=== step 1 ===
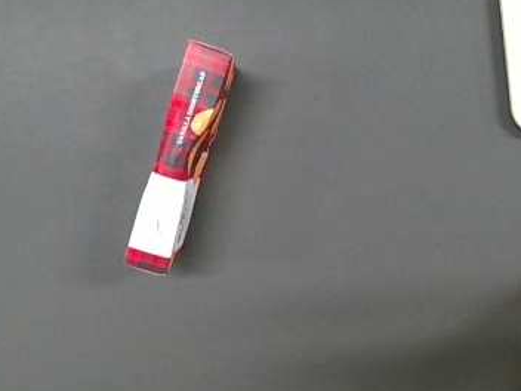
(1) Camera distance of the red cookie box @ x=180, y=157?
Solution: 0.515 meters
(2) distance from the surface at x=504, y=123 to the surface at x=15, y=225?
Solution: 0.540 meters
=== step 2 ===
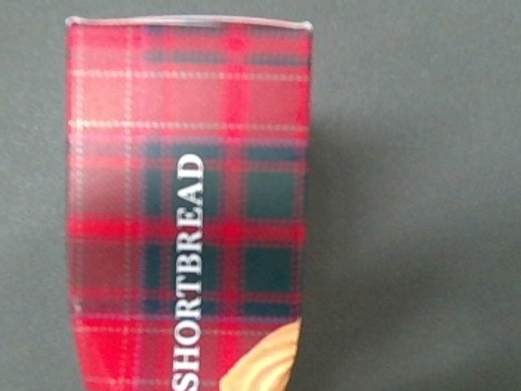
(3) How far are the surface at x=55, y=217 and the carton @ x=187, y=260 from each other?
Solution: 0.123 meters
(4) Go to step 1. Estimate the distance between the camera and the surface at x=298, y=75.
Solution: 0.617 meters
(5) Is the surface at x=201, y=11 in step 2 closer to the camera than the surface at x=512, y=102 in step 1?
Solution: Yes
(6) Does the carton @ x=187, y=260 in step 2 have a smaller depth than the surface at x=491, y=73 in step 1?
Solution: Yes
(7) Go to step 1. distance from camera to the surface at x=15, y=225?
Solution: 0.621 meters
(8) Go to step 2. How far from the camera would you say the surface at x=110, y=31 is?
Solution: 0.092 meters
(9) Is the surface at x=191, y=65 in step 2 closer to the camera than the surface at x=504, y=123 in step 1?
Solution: Yes
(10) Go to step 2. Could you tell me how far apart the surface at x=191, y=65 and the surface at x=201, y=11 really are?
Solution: 0.115 meters
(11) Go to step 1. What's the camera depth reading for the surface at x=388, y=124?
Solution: 0.624 meters
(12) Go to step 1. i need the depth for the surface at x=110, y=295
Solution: 0.632 meters
